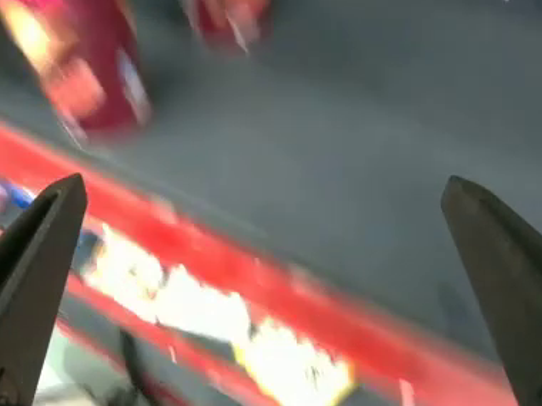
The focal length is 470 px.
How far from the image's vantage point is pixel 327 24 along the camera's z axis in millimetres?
376

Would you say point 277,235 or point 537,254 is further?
point 277,235

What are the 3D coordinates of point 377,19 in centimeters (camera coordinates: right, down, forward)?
(8.3, -14.5, 38.2)

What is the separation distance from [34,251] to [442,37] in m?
0.362

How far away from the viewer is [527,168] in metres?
0.305

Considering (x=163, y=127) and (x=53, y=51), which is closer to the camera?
(x=53, y=51)

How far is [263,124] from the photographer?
317 mm

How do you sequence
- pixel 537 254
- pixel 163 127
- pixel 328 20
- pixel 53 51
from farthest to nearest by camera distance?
pixel 328 20
pixel 163 127
pixel 53 51
pixel 537 254

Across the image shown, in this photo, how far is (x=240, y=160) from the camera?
0.982 feet

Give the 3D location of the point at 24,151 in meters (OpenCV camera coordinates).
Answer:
(-0.170, -0.035, 0.311)

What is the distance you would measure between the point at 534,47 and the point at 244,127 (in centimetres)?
22.7

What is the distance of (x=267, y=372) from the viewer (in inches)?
23.98

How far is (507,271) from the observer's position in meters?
0.094

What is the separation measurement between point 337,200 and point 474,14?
0.709ft

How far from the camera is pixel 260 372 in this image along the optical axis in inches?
24.02

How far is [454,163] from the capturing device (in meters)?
0.305

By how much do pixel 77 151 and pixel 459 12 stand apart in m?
0.314

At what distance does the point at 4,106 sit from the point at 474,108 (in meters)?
0.328

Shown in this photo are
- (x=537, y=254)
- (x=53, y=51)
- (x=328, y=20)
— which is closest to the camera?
(x=537, y=254)

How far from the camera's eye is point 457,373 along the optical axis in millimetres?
240

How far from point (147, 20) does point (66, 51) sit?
0.531ft

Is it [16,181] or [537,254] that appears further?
[16,181]

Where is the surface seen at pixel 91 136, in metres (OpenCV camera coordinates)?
(-0.117, -0.044, 0.298)
